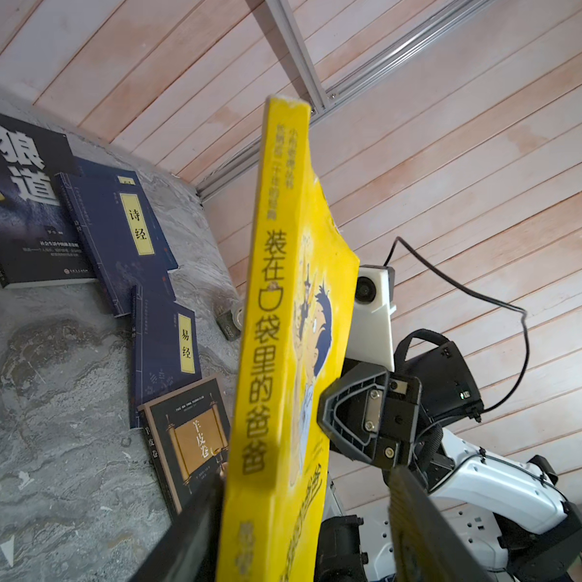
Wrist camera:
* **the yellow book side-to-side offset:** 0.3 inches left
